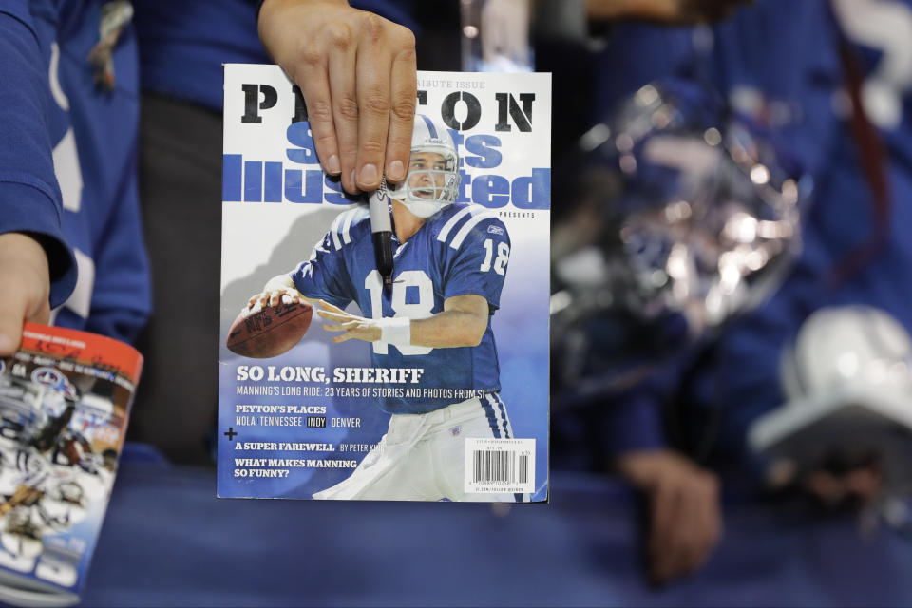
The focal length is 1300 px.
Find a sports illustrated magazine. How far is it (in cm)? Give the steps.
Pixel: (385, 300)
Edges: (366, 498), (419, 72)
Span in the image = √((419 - 366)² + (498 - 72)²) = 429 px
Real span ≈ 26.8 cm
Distance from the camera = focal length × real span / span in the image = 1300 × 26.8 / 429 = 81.2 cm
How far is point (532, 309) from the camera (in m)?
0.822
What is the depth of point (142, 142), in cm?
94.5
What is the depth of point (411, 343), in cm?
80.8
